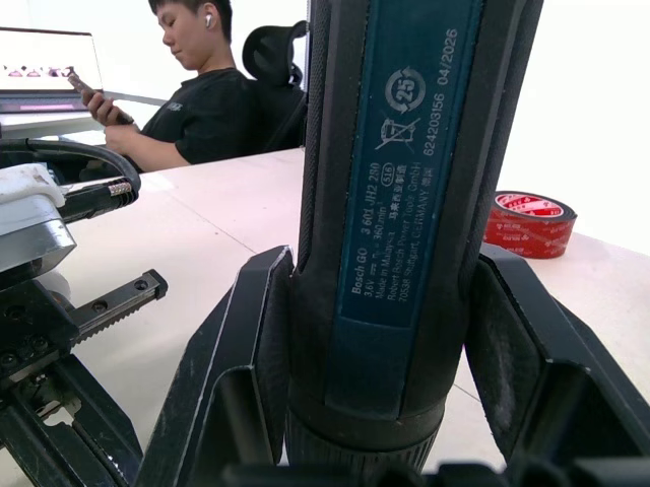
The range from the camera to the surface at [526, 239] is 0.439 m.
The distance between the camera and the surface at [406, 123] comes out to 0.061 m.
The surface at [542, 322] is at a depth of 0.062 m.
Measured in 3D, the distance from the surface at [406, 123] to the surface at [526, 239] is 0.434 m.
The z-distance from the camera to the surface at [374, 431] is 0.083 m.
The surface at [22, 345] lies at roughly 0.116 m from the camera.
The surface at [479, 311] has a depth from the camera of 0.075 m.
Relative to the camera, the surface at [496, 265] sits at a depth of 0.074 m.
